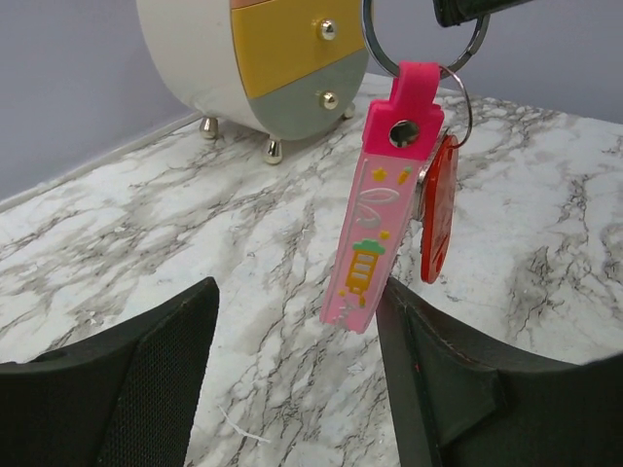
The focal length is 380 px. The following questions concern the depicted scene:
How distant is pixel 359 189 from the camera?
0.110 meters

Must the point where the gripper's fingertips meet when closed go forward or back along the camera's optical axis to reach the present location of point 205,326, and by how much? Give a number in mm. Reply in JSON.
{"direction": "back", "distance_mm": 20}

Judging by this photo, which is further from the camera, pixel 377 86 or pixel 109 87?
pixel 377 86

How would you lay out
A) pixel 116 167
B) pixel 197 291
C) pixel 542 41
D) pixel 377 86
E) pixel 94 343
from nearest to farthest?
1. pixel 94 343
2. pixel 197 291
3. pixel 116 167
4. pixel 542 41
5. pixel 377 86

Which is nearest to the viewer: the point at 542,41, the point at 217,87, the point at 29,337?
the point at 29,337

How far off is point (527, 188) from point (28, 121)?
1.892ft

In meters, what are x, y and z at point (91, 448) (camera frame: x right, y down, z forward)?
(-0.039, 0.037, 0.066)

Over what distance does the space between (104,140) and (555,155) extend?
0.584 metres

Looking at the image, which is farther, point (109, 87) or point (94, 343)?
point (109, 87)

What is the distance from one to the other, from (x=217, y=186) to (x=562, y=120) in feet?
1.521

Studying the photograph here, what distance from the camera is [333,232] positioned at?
1.204 feet

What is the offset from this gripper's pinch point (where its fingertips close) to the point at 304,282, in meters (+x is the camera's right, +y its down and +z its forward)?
(-0.002, 0.018, 0.172)

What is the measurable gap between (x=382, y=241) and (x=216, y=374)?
194mm

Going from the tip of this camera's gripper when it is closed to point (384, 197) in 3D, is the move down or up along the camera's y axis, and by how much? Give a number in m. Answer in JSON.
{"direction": "up", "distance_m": 0.030}

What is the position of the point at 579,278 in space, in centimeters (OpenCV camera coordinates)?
(21.4, 3.2, 30.6)

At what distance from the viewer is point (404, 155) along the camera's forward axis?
10.1cm

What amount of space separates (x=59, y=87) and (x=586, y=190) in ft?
2.016

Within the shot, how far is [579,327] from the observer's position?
0.273 metres

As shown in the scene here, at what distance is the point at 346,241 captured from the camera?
122 mm

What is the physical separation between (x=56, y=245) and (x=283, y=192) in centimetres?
23.6

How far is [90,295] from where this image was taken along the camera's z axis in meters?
0.325

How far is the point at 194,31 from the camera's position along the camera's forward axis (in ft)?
1.230

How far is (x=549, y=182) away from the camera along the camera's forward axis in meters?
0.406

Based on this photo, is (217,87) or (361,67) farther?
(361,67)

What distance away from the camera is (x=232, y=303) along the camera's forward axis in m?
0.310

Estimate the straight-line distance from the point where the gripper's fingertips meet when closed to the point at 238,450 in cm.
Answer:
13.7

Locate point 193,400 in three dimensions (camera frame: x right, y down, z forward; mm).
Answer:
(-38, 50, 117)
